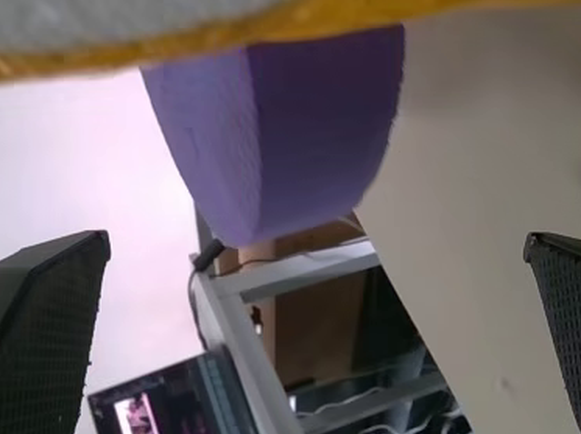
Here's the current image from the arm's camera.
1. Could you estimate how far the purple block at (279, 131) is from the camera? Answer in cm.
9.4 cm, roughly.
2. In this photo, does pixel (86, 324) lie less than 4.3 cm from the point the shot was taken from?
nope
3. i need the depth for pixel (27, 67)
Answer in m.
Roughly 0.048 m from the viewpoint.
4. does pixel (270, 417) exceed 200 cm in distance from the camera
nope
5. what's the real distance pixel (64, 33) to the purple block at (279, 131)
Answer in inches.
Roughly 2.0 in in a straight line.
